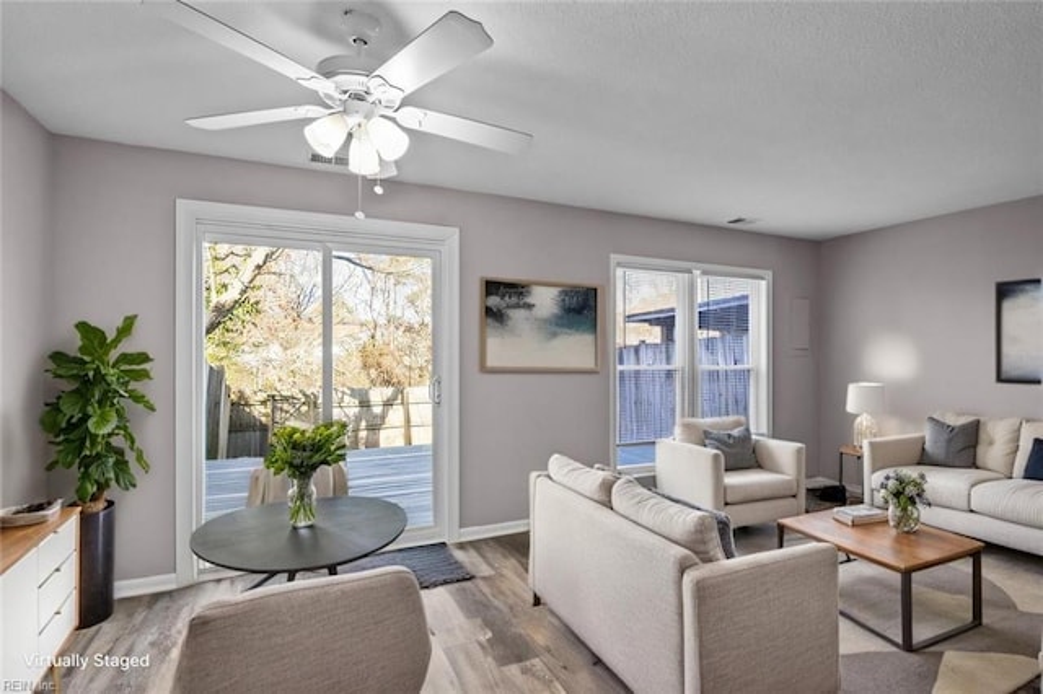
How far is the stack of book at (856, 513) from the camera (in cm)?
299.0
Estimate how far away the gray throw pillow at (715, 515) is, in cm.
197.0
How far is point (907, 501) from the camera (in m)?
2.80
